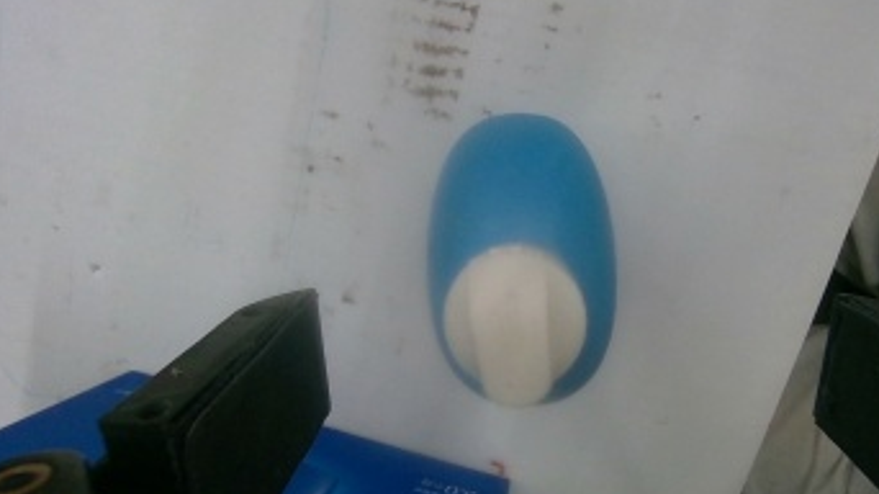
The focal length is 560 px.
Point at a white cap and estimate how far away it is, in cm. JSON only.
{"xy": [515, 307], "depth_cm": 12.1}
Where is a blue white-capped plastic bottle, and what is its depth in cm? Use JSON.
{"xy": [520, 253], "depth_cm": 12.9}
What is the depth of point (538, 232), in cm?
13.6
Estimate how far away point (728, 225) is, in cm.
30.0
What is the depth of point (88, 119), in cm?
31.1
